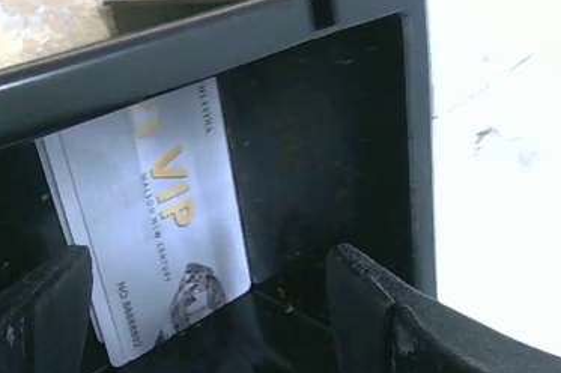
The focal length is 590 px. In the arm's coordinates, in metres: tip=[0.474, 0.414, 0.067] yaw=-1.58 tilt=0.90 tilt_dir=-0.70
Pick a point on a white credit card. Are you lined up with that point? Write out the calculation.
White credit card: at (140, 176)
Spot straight below the gripper: (128, 220)
Gap right in the picture ~ 0.005 m
Gap up in the picture ~ 0.013 m
Picture right, in the arm's axes = (cos(yaw), sin(yaw)) = (cos(-1.58), sin(-1.58)) = (-0.009, -1.000)
Picture up, in the arm's axes = (-sin(yaw), cos(yaw)) = (1.000, -0.009)
Move = gap right * picture right + gap up * picture up = 0.005 * (-0.009, -1.000) + 0.013 * (1.000, -0.009) = (0.013, -0.005) m
Goal = tip + move = (0.474, 0.414) + (0.013, -0.005) = (0.487, 0.409) m
Distance to move = sqrt(0.013**2 + (-0.005)**2) = 0.014 m
Lined up (within 0.02 m)? 0.014 < 0.02, so yes
